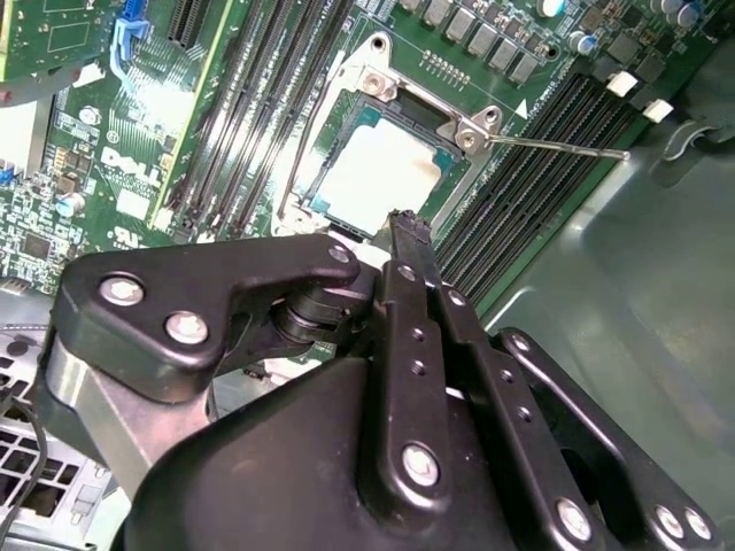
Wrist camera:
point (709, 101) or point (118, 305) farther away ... Point (709, 101).
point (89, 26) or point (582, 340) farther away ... Point (582, 340).
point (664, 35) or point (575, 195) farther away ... Point (575, 195).
